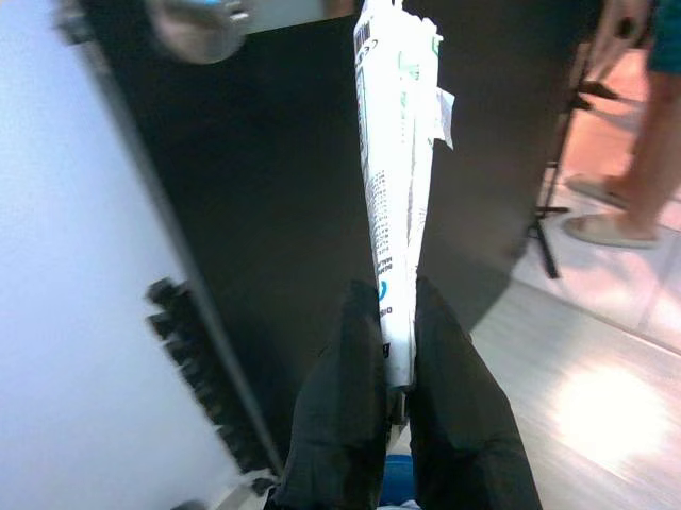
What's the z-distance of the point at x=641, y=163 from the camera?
Roughly 123.7 cm from the viewpoint.
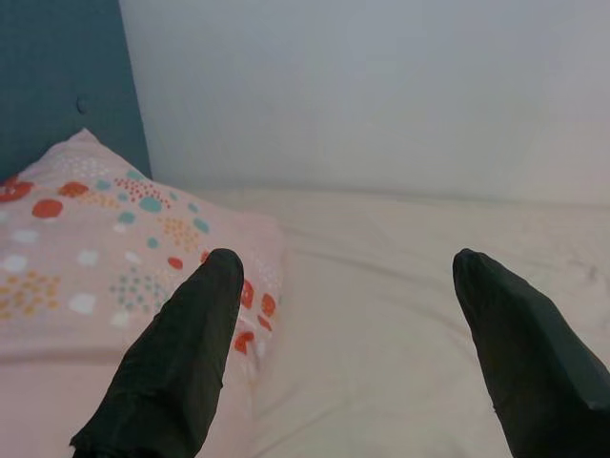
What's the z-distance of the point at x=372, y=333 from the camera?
Roughly 56.8 cm from the viewpoint.
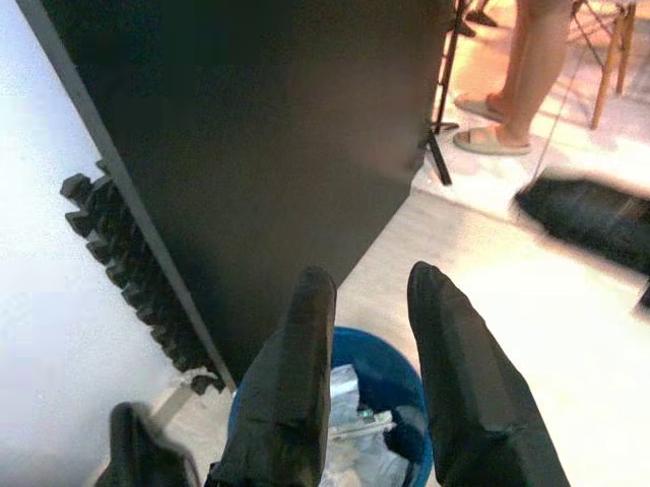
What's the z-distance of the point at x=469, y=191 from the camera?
Roughly 128.9 cm from the viewpoint.
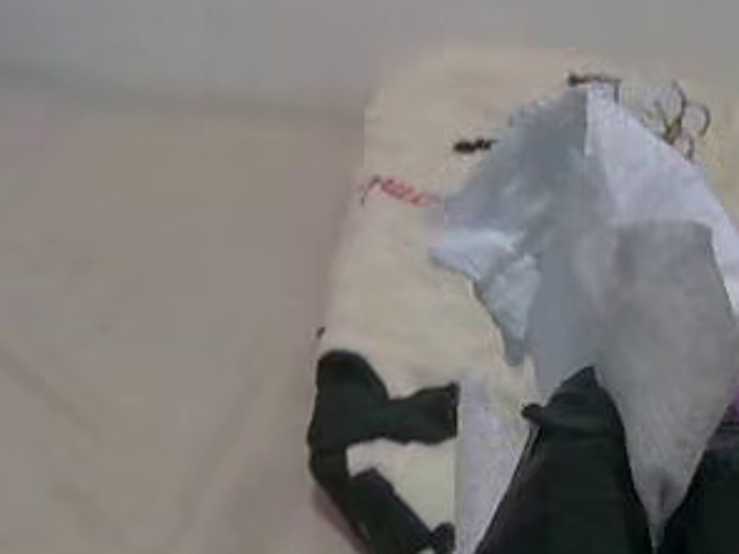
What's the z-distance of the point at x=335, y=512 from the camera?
Roughly 60.3 cm from the viewpoint.
